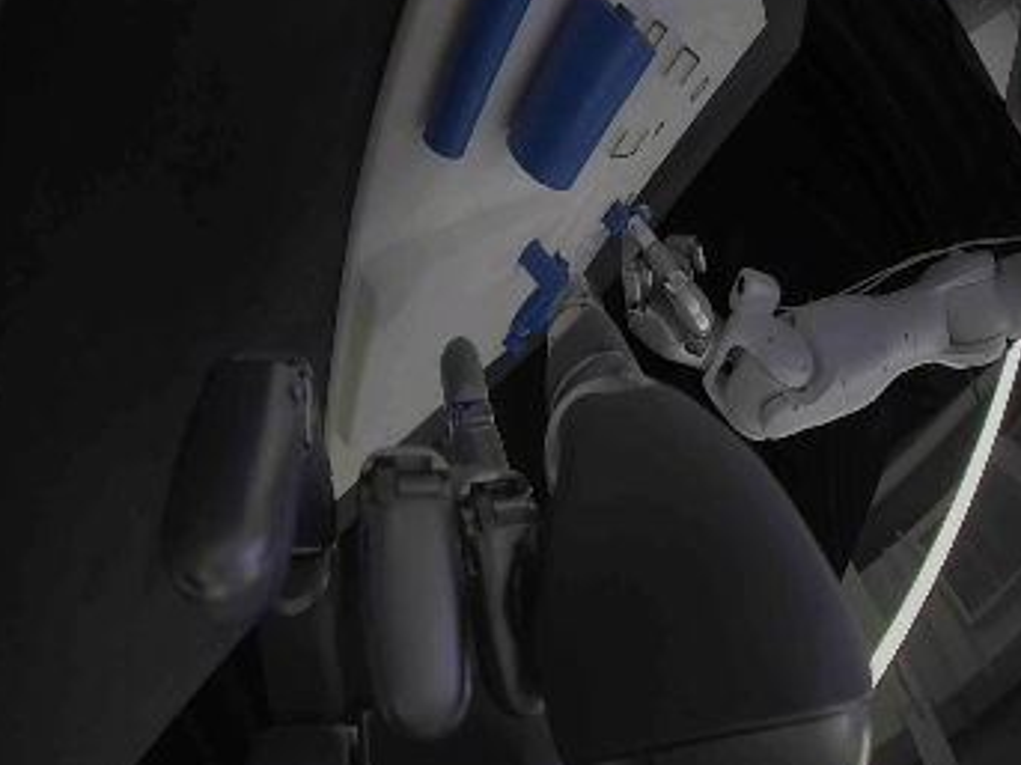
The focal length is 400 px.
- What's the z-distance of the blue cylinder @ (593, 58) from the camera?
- It's 11.8cm away.
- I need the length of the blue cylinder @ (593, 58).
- Estimated 6.1cm.
